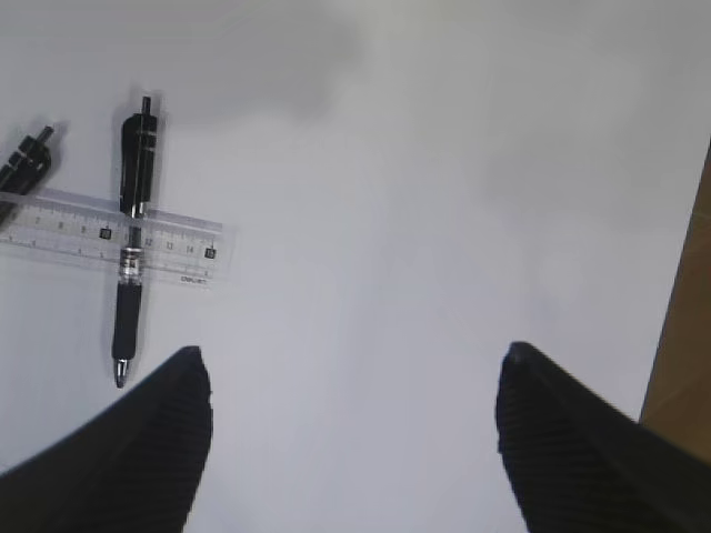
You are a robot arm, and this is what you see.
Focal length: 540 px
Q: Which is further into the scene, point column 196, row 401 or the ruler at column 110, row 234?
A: It's the ruler at column 110, row 234.
